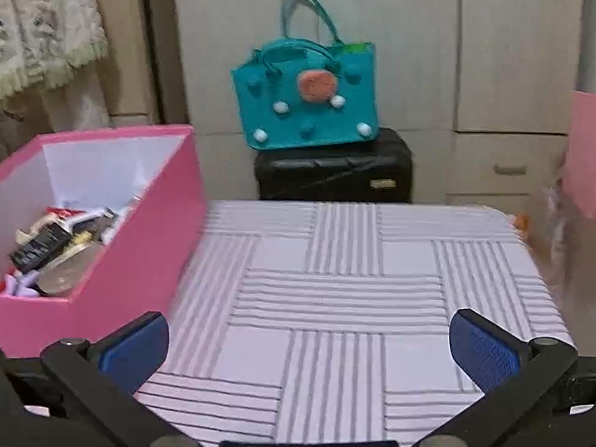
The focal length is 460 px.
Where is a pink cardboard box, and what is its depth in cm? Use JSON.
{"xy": [118, 279], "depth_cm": 28.4}
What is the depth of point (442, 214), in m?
0.515
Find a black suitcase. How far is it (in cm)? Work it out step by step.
Pixel: (332, 172)
Endpoints: (254, 163), (412, 165)
Apparent size = √((412 - 254)² + (165 - 163)²) = 158 px
True size ≈ 35.5 cm
Distance from the camera = focal length · true size / apparent size = 460 · 35.5 / 158 = 103.4 cm
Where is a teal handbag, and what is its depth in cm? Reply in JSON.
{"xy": [307, 102], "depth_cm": 97.2}
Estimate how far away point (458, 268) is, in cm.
42.5
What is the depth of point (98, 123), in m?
1.277
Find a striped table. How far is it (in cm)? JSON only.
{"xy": [350, 279], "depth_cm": 41.8}
